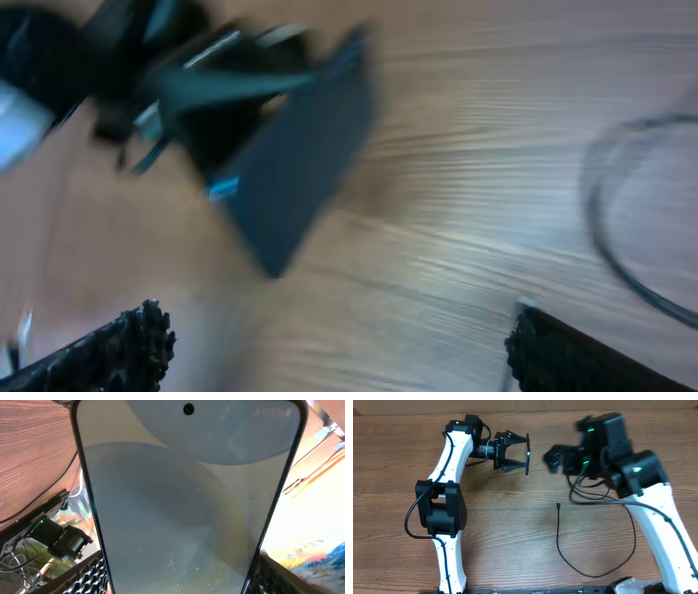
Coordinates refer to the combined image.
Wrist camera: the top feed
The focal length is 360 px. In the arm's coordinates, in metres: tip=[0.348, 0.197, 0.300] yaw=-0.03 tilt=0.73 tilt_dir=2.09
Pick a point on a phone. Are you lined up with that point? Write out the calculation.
Phone: at (300, 163)
Going straight down, the gripper lands at: (473, 276)
Error right in the image: about -0.056 m
Error up in the image: about 0.066 m
Image right, in the arm's axes = (cos(yaw), sin(yaw)) = (cos(-0.03), sin(-0.03)) = (1.000, -0.030)
Image up, in the arm's axes = (-sin(yaw), cos(yaw)) = (0.030, 1.000)
Move = error right * image right + error up * image up = -0.056 * (1.000, -0.030) + 0.066 * (0.030, 1.000) = (-0.054, 0.068) m
New position = tip + move = (0.348, 0.197) + (-0.054, 0.068) = (0.294, 0.265) m
Length of the move = sqrt((-0.054)^2 + 0.068^2) = 0.087 m
Lined up (within 0.02 m)? 0.087 >= 0.02, so no
